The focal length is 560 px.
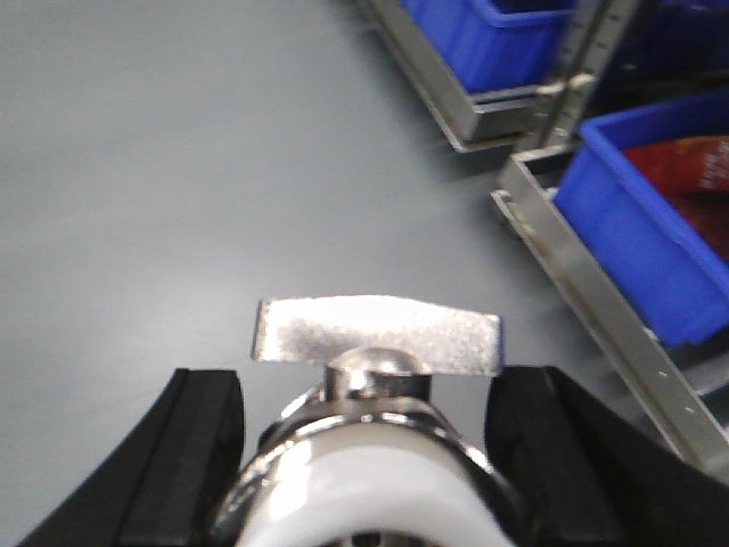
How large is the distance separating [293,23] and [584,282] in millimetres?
1349

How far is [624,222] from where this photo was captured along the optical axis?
0.861m

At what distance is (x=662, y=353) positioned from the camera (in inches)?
31.39

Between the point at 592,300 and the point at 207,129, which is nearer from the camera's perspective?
the point at 592,300

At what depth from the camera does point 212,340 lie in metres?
1.173

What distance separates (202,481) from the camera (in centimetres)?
8.7

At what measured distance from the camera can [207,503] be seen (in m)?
0.087

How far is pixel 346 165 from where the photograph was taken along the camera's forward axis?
4.861ft

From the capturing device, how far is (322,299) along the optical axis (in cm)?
11.6

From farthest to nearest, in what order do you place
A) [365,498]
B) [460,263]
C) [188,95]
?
[188,95]
[460,263]
[365,498]

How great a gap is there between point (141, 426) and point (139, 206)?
1389 millimetres

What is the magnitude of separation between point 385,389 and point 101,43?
1.617m

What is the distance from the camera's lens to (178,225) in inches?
53.18

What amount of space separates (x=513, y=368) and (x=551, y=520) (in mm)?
41

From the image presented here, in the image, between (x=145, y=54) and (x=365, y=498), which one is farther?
(x=145, y=54)

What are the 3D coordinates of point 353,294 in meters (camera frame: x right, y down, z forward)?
(-0.023, 0.089, 1.256)

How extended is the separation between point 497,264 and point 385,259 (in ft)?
0.855

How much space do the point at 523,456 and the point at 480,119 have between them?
1086 millimetres

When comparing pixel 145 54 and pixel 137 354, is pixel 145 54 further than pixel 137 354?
Yes

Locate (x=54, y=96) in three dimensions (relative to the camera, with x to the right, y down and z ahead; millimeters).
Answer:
(-687, -352, 1260)

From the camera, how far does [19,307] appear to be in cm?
101.2

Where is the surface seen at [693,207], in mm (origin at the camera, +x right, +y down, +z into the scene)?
(475, -68, 821)

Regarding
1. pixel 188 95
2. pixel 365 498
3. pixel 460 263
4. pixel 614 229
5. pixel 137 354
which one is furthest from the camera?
pixel 188 95
